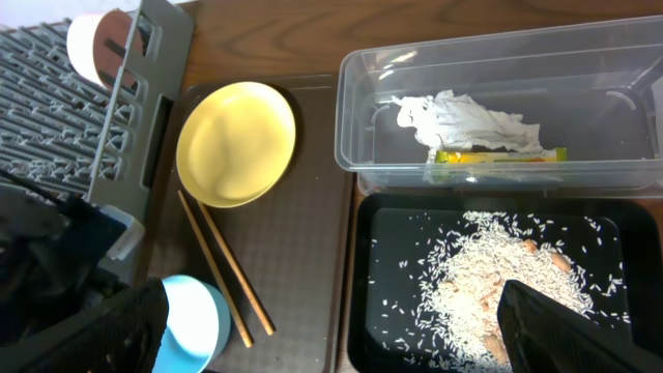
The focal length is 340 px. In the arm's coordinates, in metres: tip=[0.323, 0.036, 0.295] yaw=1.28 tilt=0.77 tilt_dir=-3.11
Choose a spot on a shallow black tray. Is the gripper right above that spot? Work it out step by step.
Shallow black tray: pixel (385, 226)
Spot straight below the gripper: (408, 293)
Gap right in the picture ≈ -0.021 m
Gap up in the picture ≈ 0.075 m
Picture right, in the arm's axes = (cos(yaw), sin(yaw)) = (cos(1.28), sin(1.28)) = (0.287, 0.958)
Picture up, in the arm's axes = (-sin(yaw), cos(yaw)) = (-0.958, 0.287)
Move = gap right · picture right + gap up · picture up = -0.021 · (0.287, 0.958) + 0.075 · (-0.958, 0.287) = (-0.078, 0.001) m
New position = tip + move = (0.323, 0.036) + (-0.078, 0.001) = (0.245, 0.037) m
Length of the move = √((-0.078)² + 0.001²) = 0.078 m
Lined up (within 0.02 m)? 0.078 ≥ 0.02, so no
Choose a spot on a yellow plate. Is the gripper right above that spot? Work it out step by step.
Yellow plate: pixel (235, 144)
Spot straight below the gripper: (408, 293)
Gap right in the picture ≈ -0.230 m
Gap up in the picture ≈ 0.201 m
Picture right, in the arm's axes = (cos(yaw), sin(yaw)) = (cos(1.28), sin(1.28)) = (0.287, 0.958)
Picture up, in the arm's axes = (-sin(yaw), cos(yaw)) = (-0.958, 0.287)
Move = gap right · picture right + gap up · picture up = -0.230 · (0.287, 0.958) + 0.201 · (-0.958, 0.287) = (-0.259, -0.163) m
New position = tip + move = (0.323, 0.036) + (-0.259, -0.163) = (0.064, -0.127) m
Length of the move = √((-0.259)² + (-0.163)²) = 0.306 m
Lined up (within 0.02 m)? 0.306 ≥ 0.02, so no
